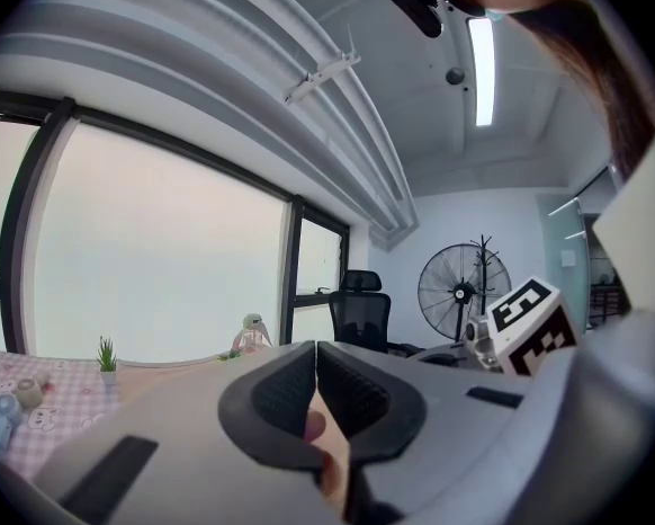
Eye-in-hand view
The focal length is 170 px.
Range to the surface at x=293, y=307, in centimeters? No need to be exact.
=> 133 centimeters
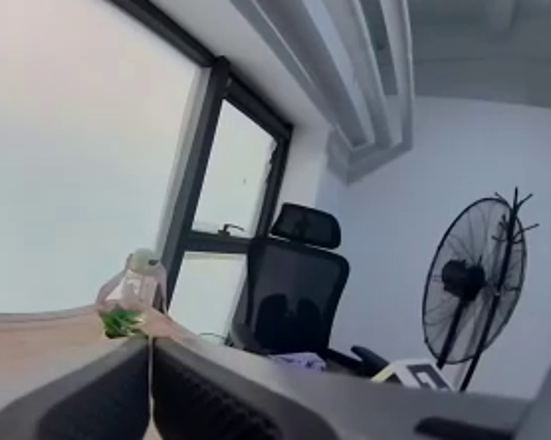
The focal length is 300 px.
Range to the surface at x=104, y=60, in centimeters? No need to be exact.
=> 84 centimeters
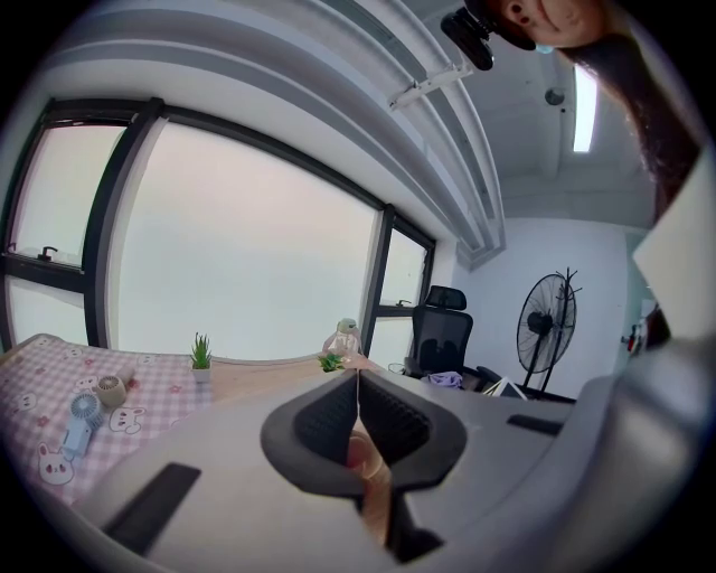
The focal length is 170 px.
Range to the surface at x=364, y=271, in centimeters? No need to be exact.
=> 134 centimeters
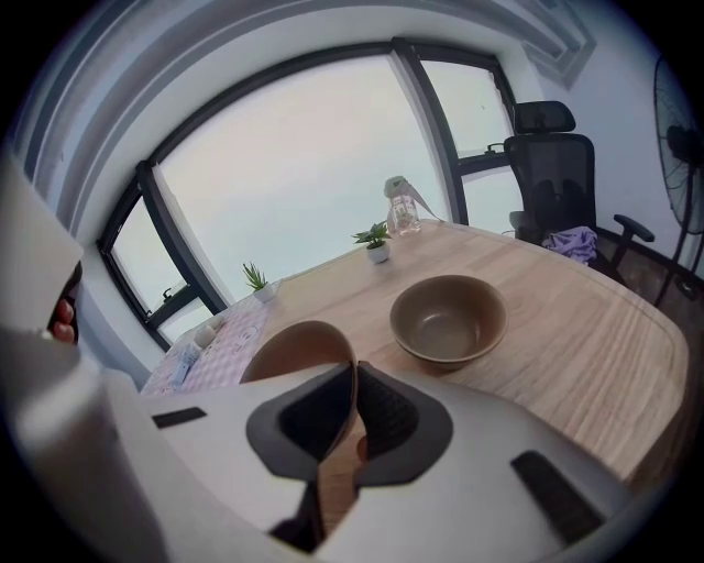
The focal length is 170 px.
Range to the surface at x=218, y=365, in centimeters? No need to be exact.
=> 30 centimeters
